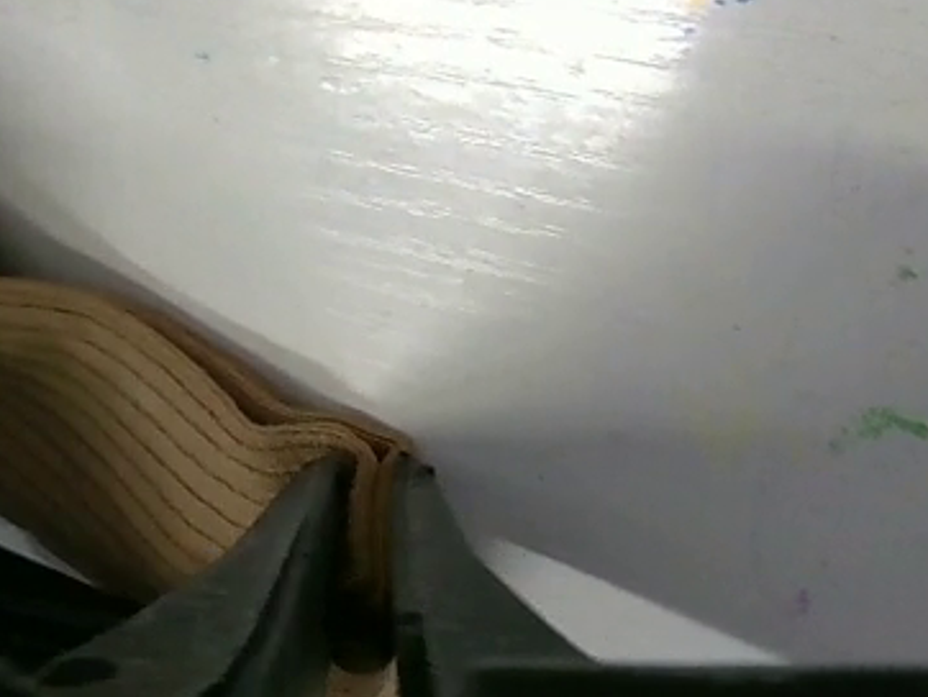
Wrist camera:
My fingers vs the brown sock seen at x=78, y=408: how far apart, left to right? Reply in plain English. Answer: It's 1.9 in left.
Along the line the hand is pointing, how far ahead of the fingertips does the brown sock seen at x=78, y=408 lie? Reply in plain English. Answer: About 0.8 in.
